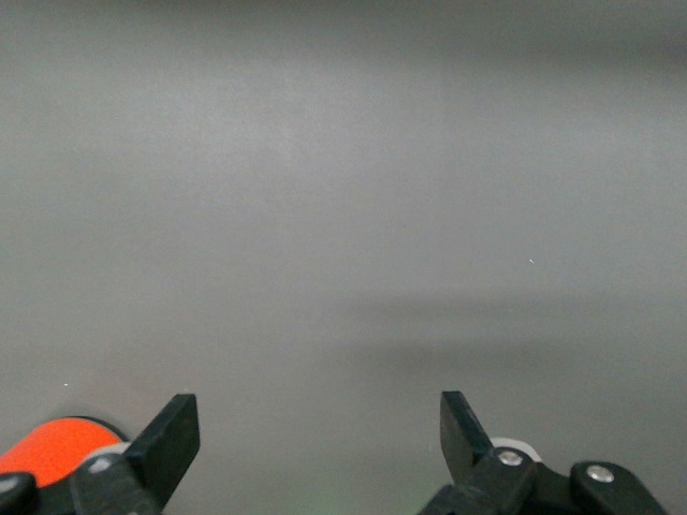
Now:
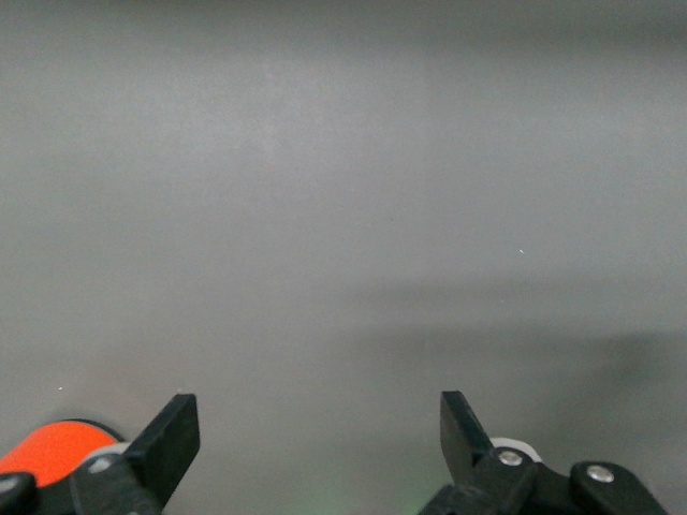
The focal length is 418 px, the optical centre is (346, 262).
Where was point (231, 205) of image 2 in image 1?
[245, 206]
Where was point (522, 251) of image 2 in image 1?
[531, 261]
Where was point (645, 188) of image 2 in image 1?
[654, 202]
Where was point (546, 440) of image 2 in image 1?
[551, 451]
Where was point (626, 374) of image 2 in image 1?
[631, 387]
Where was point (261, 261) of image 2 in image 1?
[273, 262]
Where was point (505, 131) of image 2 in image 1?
[518, 142]
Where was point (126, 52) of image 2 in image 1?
[148, 52]
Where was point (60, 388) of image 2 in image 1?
[64, 385]
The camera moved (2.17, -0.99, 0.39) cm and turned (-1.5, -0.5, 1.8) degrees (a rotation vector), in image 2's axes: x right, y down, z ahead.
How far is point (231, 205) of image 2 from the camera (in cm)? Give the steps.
In image 1: (245, 206)
Lens distortion: small
Corrected for the turn = (245, 206) rotated by (1.5, 0.5, -1.8) degrees = (247, 198)
Shift in x = 247 - 231 = 16 px
Pixels from centre = 247 - 346 = -99 px
Depth = (focal length · move right - pixels from centre · move ahead) / shift = (418 · 2.17 - (-99) · 0.39) / 16 = (907.06 - (-38.61)) / 16 = 945.67 / 16 = 59.1 cm
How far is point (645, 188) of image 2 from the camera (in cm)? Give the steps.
In image 1: (654, 202)
Lens distortion: small
Corrected for the turn = (654, 202) rotated by (1.5, 0.5, -1.8) degrees = (659, 181)
Shift in x = 659 - 645 = 14 px
Pixels from centre = 659 - 346 = 313 px
Depth = (focal length · move right - pixels from centre · move ahead) / shift = (418 · 2.17 - 313 · 0.39) / 14 = (907.06 - 122.07) / 14 = 784.99 / 14 = 56.1 cm
